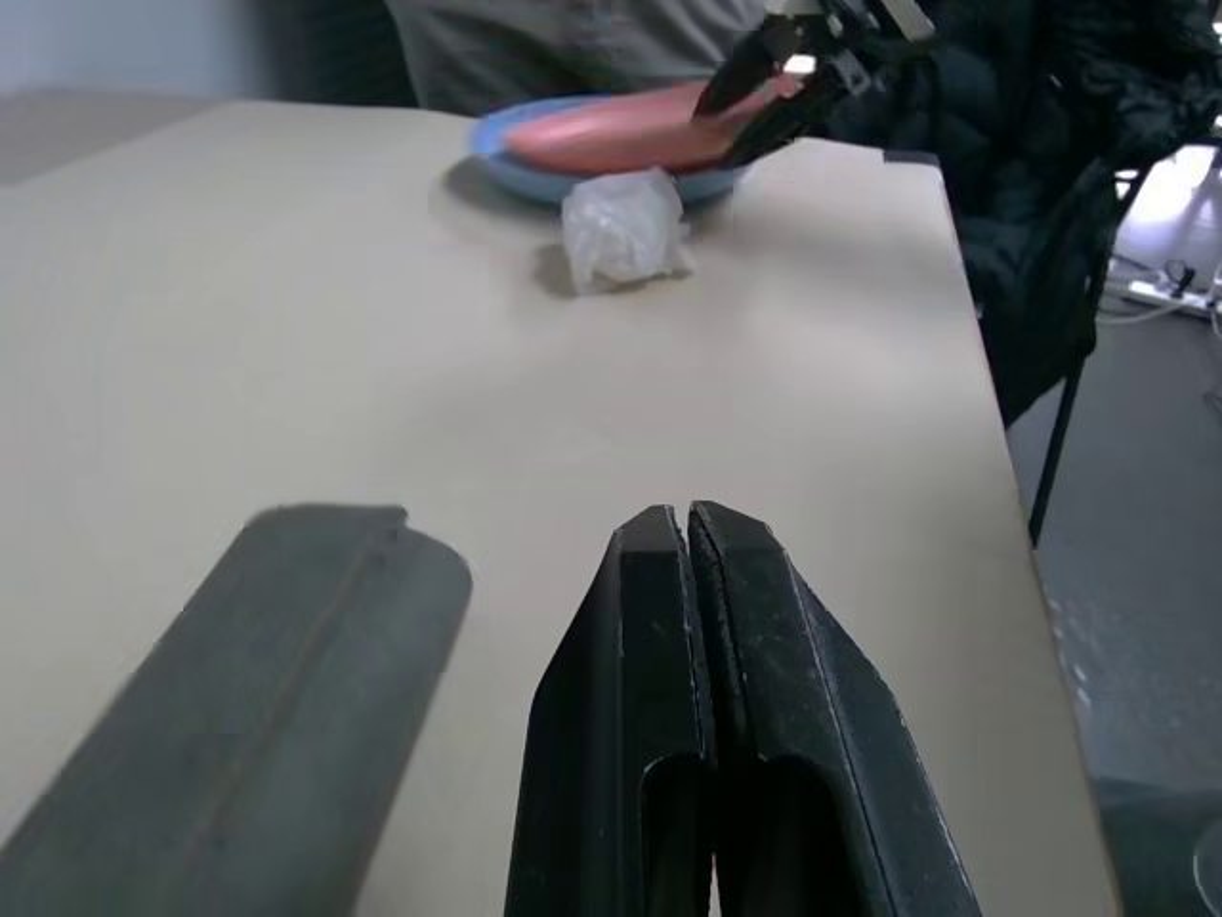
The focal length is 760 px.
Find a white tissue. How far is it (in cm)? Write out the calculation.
Position in the image: (625, 234)
Edge pixels: (612, 176), (635, 279)
Size in the image = sqrt((635 - 612)**2 + (279 - 176)**2) = 106 px
True size ~ 5.3 cm
Depth = focal length * true size / size in the image = 760 * 5.3 / 106 = 38.0 cm
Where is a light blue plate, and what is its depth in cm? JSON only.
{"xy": [510, 172], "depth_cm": 43.1}
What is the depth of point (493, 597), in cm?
20.7
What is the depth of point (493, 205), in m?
0.44
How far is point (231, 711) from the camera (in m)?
0.14
